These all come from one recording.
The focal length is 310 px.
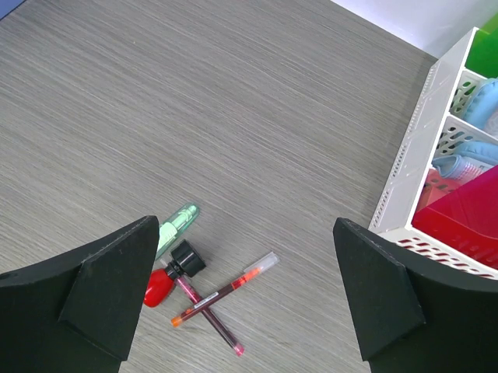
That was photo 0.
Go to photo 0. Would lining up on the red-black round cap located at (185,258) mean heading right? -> No.
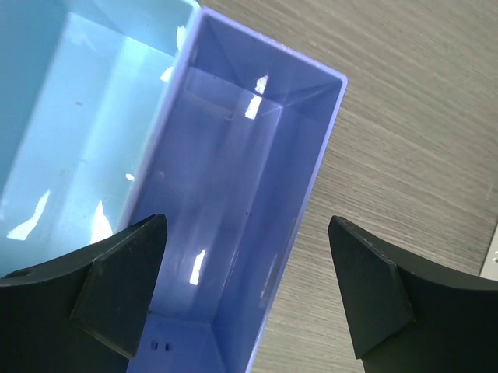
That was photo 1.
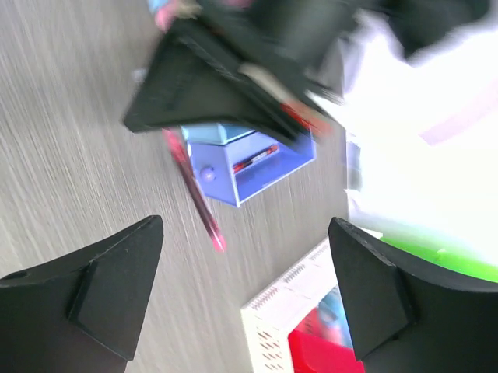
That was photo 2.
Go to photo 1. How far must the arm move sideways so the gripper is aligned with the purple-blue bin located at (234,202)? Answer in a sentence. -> The lateral shift required before the jaws line up with the purple-blue bin located at (234,202) is 0.8 cm left.
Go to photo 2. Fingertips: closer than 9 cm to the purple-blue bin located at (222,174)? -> No.
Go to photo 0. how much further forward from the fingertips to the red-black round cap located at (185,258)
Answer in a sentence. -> Only counting the approach direction, the red-black round cap located at (185,258) is forward of the fingertip plane by 6.9 cm.
